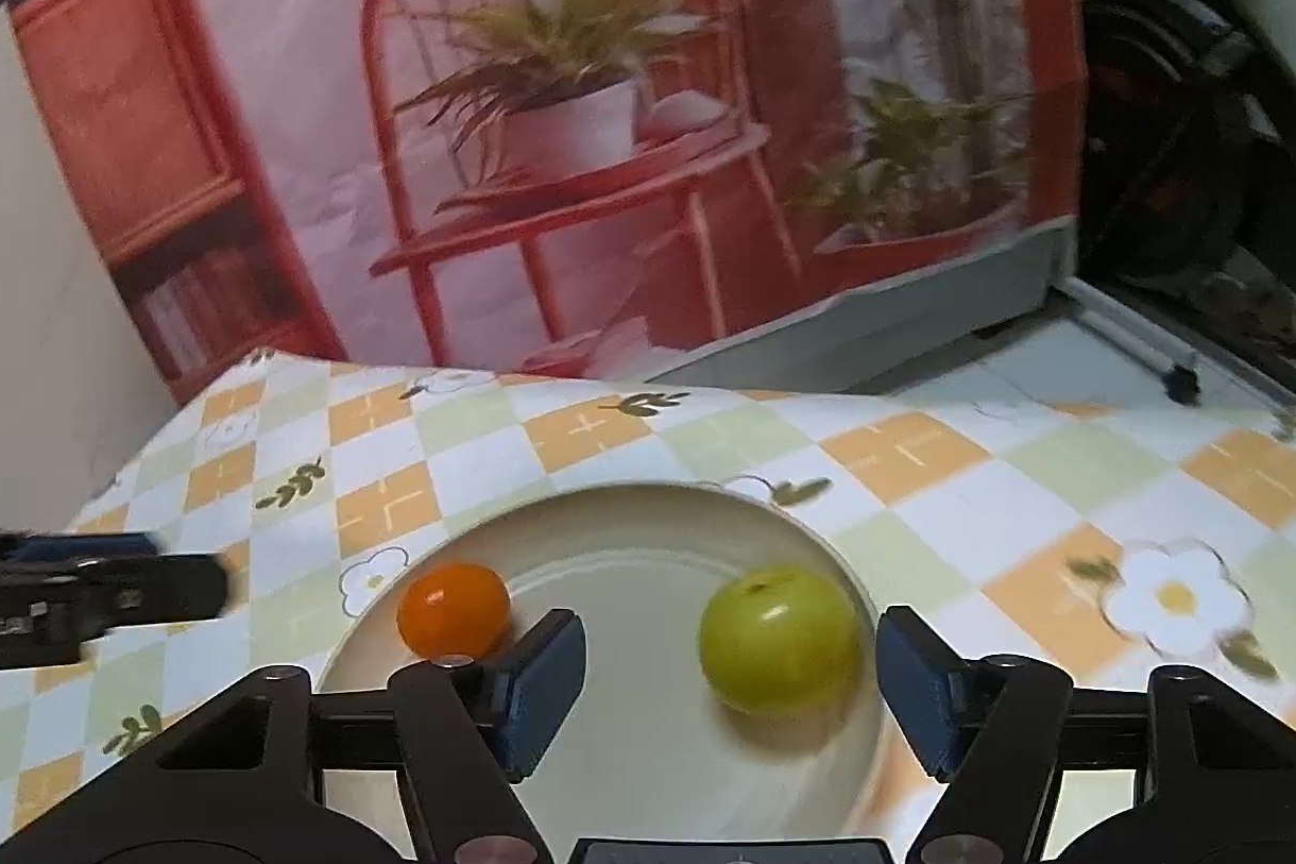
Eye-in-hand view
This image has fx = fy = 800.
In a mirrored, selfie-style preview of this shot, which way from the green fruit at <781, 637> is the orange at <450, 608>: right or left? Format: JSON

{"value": "right"}

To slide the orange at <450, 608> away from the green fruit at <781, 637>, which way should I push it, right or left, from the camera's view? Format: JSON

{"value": "left"}

